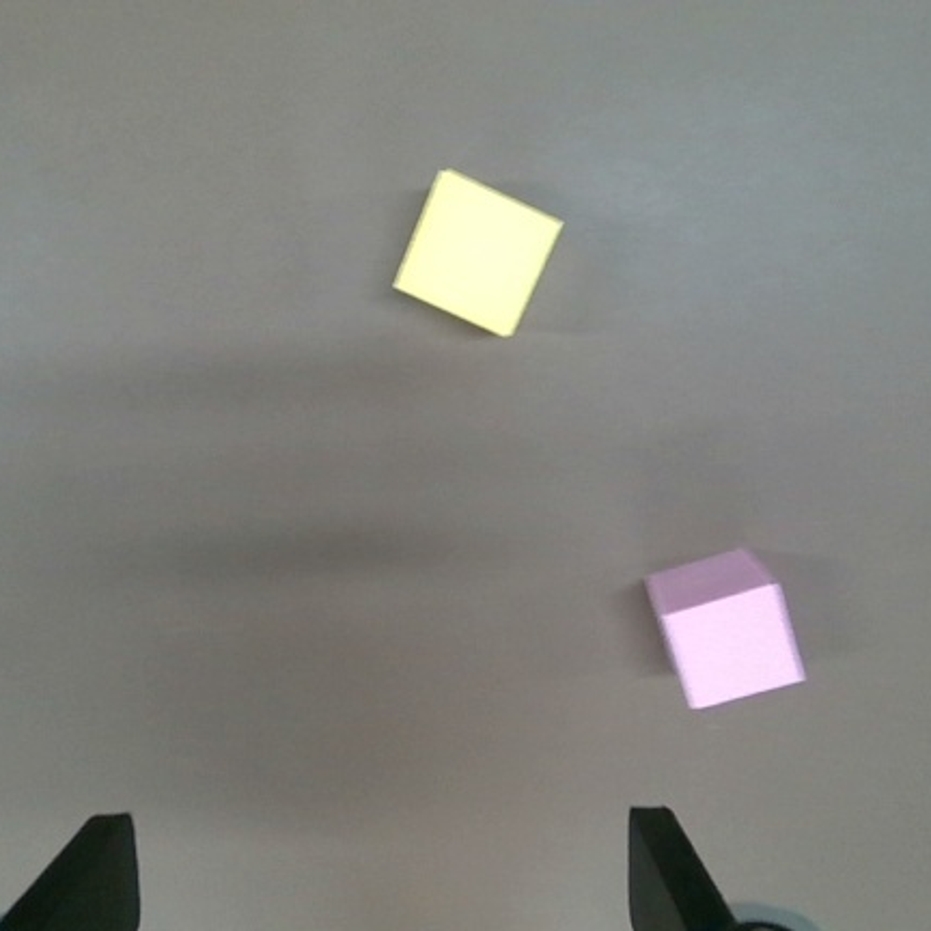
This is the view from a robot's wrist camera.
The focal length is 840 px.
Would the hand remain short of the adjoining pink block at x=718, y=604 following a 0.1 meters forward move along its axis? Return a boolean. true
which way to nudge the arm for the adjoining pink block at x=718, y=604, left or right right
